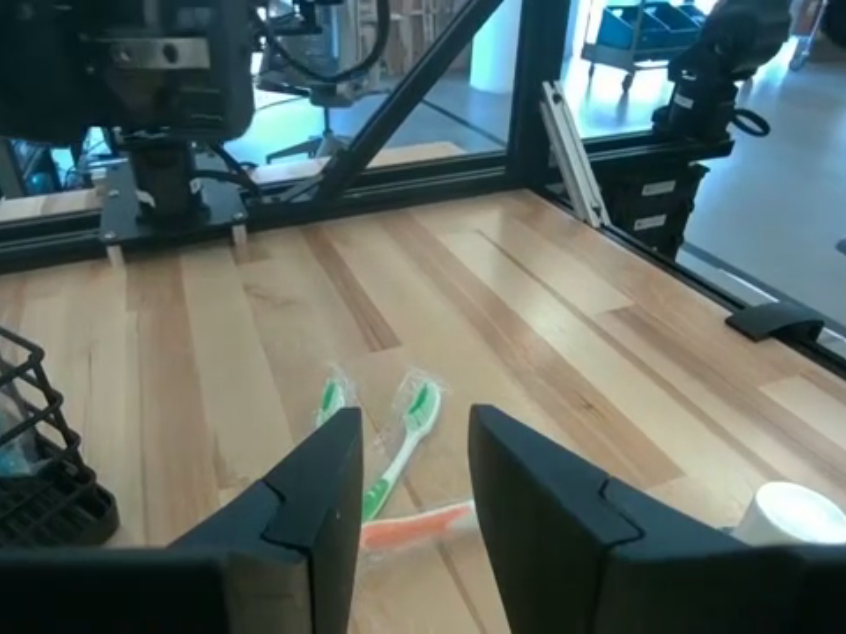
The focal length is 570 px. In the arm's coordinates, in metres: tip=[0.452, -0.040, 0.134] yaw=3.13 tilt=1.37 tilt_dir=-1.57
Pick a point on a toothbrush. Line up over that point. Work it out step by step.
Toothbrush: pixel (422, 414)
Where the gripper would land: below the picture
Gap right in the picture ≈ 0.012 m
Gap up in the picture ≈ 0.163 m
Picture right, in the arm's axes = (cos(yaw), sin(yaw)) = (cos(3.13), sin(3.13)) = (-1.000, 0.012)
Picture up, in the arm's axes = (-sin(yaw), cos(yaw)) = (-0.012, -1.000)
Move = gap right × picture right + gap up × picture up = 0.012 × (-1.000, 0.012) + 0.163 × (-0.012, -1.000) = (-0.014, -0.163) m
New position = tip + move = (0.452, -0.040) + (-0.014, -0.163) = (0.438, -0.203) m
Length of the move = √((-0.014)² + (-0.163)²) = 0.164 m
Lined up to begin with (within 0.02 m)? 0.164 ≥ 0.02, so no
